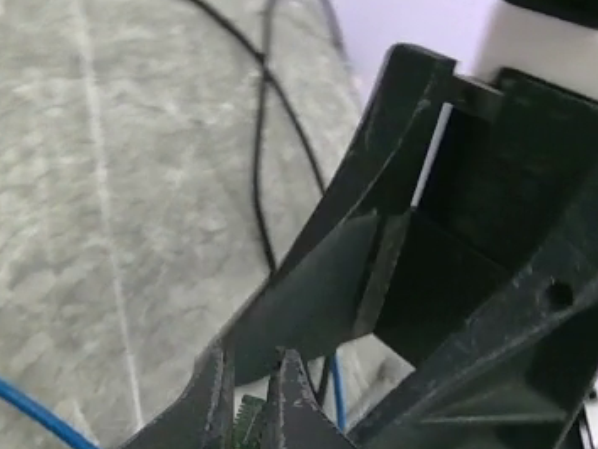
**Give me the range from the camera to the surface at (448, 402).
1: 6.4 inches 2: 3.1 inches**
1

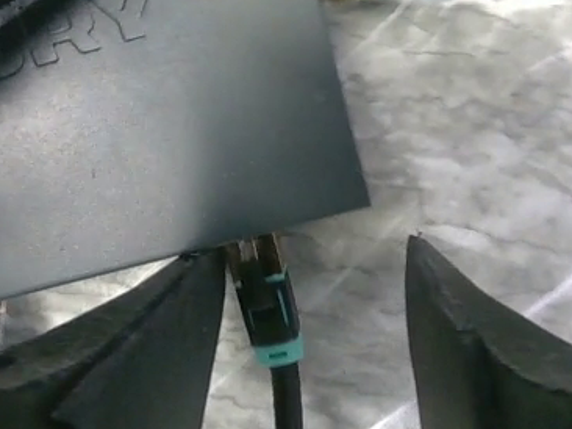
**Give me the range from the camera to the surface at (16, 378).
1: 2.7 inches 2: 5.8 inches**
1

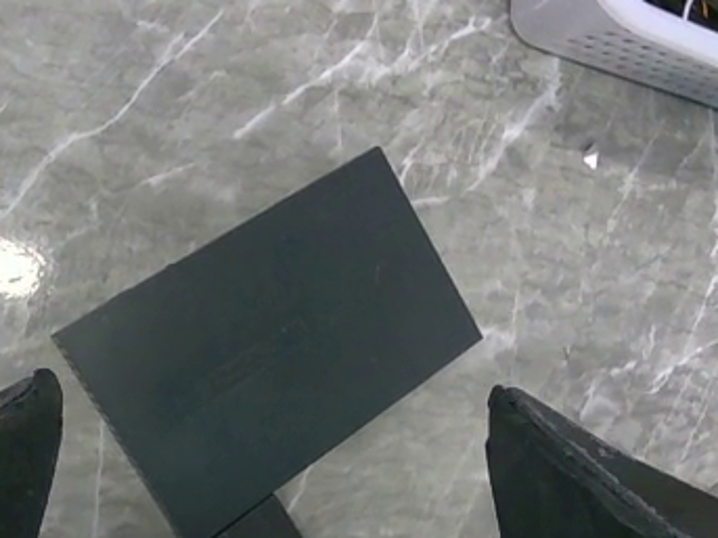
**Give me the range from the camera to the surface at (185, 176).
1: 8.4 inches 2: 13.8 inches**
2

